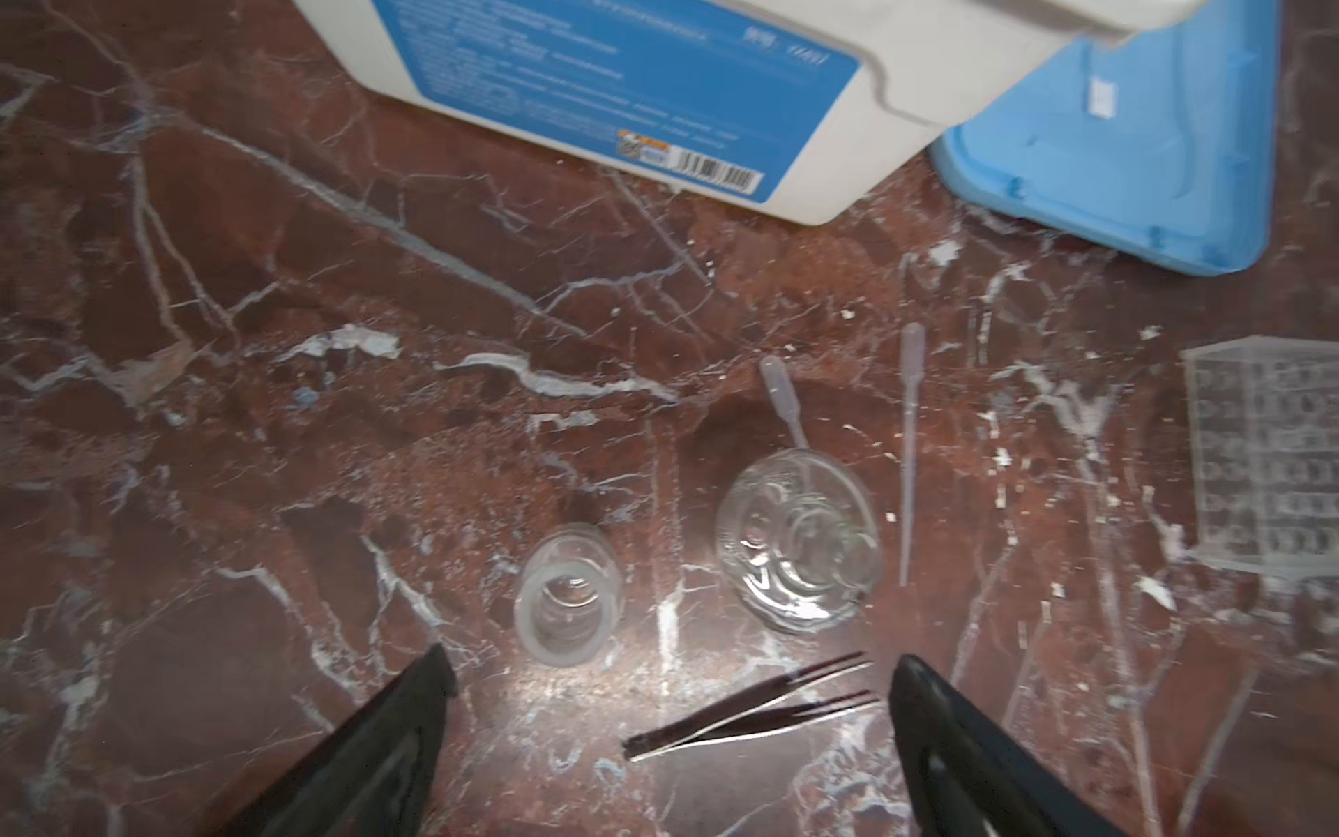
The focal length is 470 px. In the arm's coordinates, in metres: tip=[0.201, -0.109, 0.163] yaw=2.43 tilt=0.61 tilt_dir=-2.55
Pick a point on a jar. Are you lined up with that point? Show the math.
Jar: at (569, 593)
Spot straight below the gripper: (608, 560)
Gap right in the image ≈ -0.019 m
Gap up in the image ≈ -0.001 m
Image right, in the arm's axes = (cos(yaw), sin(yaw)) = (cos(2.43), sin(2.43)) = (-0.757, 0.653)
Image up, in the arm's axes = (-sin(yaw), cos(yaw)) = (-0.653, -0.757)
Move = gap right × image right + gap up × image up = -0.019 × (-0.757, 0.653) + (-0.001) × (-0.653, -0.757) = (0.015, -0.012) m
New position = tip + move = (0.201, -0.109) + (0.015, -0.012) = (0.216, -0.121) m
Distance to move = √(0.015² + (-0.012)²) = 0.019 m
Lined up (within 0.02 m)? 0.019 < 0.02, so yes
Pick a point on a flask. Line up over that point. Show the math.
Flask: at (797, 539)
Spot straight below the gripper: (608, 560)
Gap right in the image ≈ 0.075 m
Gap up in the image ≈ 0.014 m
Image right, in the arm's axes = (cos(yaw), sin(yaw)) = (cos(2.43), sin(2.43)) = (-0.757, 0.653)
Image up, in the arm's axes = (-sin(yaw), cos(yaw)) = (-0.653, -0.757)
Move = gap right × image right + gap up × image up = 0.075 × (-0.757, 0.653) + 0.014 × (-0.653, -0.757) = (-0.066, 0.038) m
New position = tip + move = (0.201, -0.109) + (-0.066, 0.038) = (0.135, -0.071) m
Distance to move = √((-0.066)² + 0.038²) = 0.076 m
Lined up before the move (within 0.02 m)? 0.076 ≥ 0.02, so no
